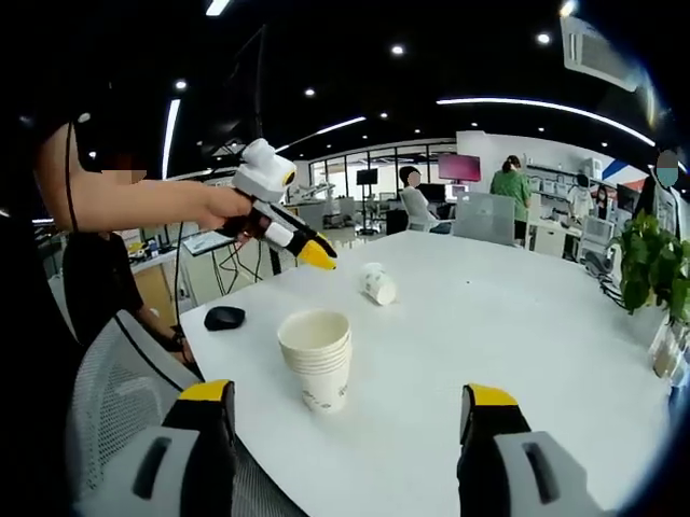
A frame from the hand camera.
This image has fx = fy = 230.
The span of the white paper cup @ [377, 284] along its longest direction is 0.102 meters.
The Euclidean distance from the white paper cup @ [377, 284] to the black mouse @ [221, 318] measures 0.338 meters.
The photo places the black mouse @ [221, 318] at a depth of 0.421 meters.
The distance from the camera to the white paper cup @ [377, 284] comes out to 0.469 meters.
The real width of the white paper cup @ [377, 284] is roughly 0.063 meters.
